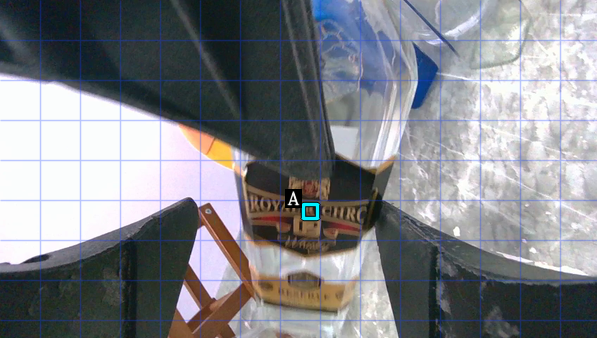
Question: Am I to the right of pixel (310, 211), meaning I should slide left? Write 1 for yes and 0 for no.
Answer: 0

